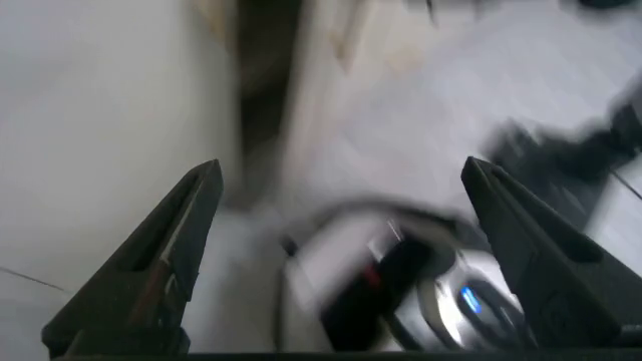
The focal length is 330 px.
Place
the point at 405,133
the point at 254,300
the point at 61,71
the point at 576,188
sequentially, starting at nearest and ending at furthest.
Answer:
the point at 61,71 → the point at 576,188 → the point at 254,300 → the point at 405,133

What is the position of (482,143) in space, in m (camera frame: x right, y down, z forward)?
(0.605, -0.150, 1.232)

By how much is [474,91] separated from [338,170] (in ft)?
2.34

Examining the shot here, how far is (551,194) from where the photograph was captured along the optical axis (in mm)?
536

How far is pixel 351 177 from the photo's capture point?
1.06 meters

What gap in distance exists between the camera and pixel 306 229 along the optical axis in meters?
0.93

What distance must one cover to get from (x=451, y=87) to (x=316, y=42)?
0.98 metres

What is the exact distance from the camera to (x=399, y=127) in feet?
3.88

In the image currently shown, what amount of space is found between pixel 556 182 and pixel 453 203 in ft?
1.84

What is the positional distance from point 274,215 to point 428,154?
0.59 meters

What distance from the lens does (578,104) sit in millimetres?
1445

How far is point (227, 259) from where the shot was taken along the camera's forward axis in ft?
2.76

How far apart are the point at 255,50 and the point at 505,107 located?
1259mm

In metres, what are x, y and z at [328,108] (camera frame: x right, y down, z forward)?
(0.016, -0.173, 0.758)

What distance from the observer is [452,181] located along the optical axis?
113.1 cm

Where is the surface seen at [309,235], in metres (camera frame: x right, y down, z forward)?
(-0.034, 0.145, 0.926)

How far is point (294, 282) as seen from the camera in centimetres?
62.4

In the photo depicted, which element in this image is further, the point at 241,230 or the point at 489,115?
the point at 489,115

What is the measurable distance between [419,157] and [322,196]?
0.39 meters

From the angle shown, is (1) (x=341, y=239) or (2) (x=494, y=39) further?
(2) (x=494, y=39)

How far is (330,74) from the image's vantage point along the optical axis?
613mm

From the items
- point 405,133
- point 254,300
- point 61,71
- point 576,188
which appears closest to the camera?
point 61,71
